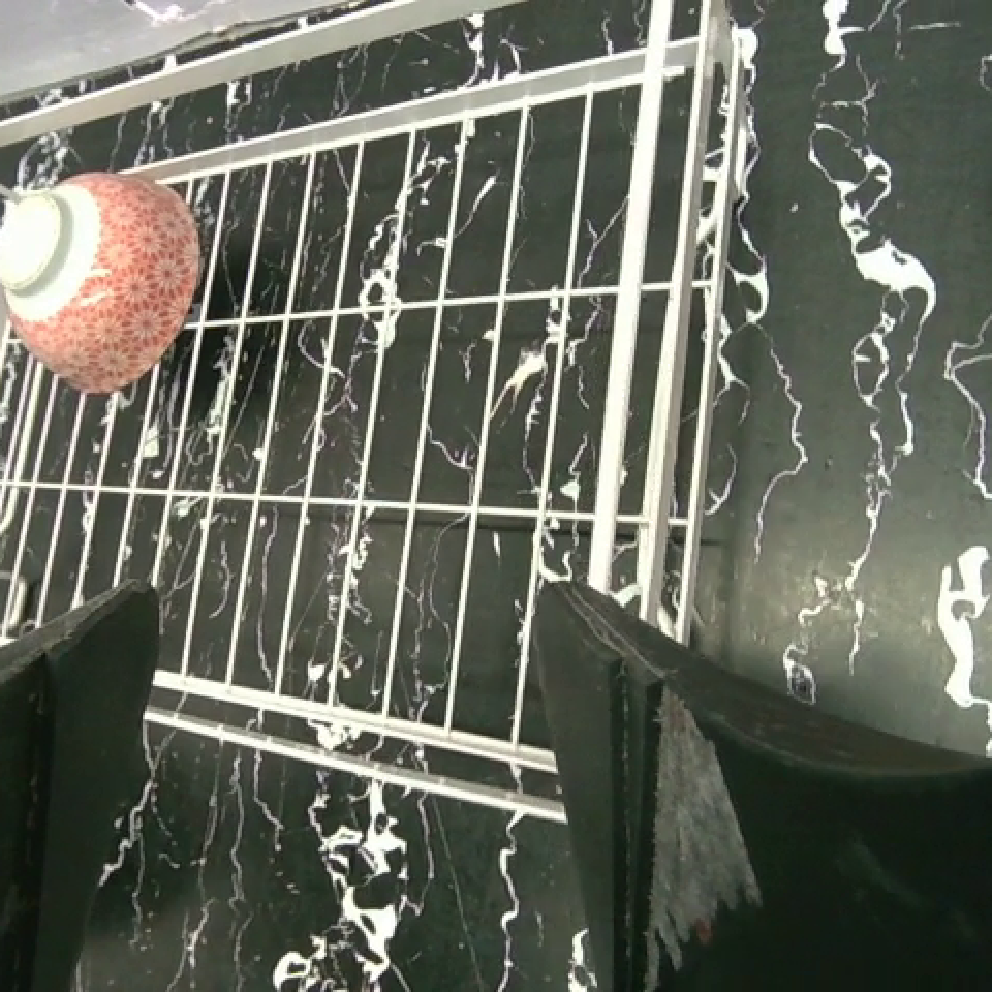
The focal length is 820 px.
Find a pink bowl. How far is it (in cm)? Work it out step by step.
Pixel: (98, 249)
Endpoints: (72, 178), (138, 376)
Span in the image = sqrt((138 - 72)^2 + (376 - 178)^2) = 209 px
Physical span: about 9.9 cm
Distance from the camera = focal length * physical span / span in the image = 820 * 9.9 / 209 = 38.8 cm
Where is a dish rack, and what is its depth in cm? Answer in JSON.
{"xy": [158, 474], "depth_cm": 45.9}
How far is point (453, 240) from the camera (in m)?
0.388
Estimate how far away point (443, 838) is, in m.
0.342
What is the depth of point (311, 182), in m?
0.438
